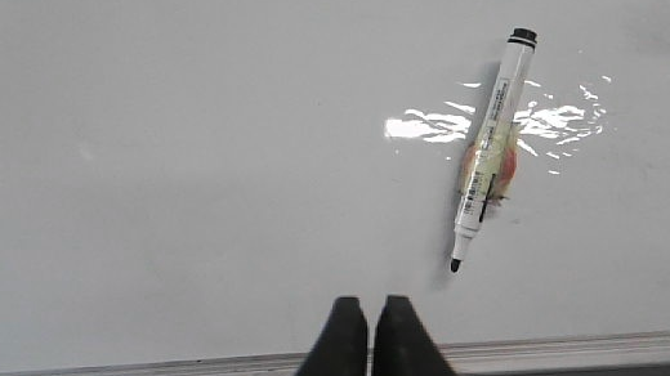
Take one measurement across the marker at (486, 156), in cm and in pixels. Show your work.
Physical span ~ 13.5 cm
Edge pixels: (455, 270), (523, 28)
Apparent span = sqrt((523 - 455)**2 + (270 - 28)**2) = 251 px
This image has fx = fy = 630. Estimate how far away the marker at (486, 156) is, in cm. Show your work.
Distance = focal length * physical span / apparent span = 630 * 13.5 / 251 = 33.9 cm
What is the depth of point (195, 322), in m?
0.357
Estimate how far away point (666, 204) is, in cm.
36.8
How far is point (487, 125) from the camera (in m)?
0.343
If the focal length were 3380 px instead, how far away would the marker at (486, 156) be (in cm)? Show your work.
Distance = focal length * physical span / apparent span = 3380 * 13.5 / 251 = 181.8 cm
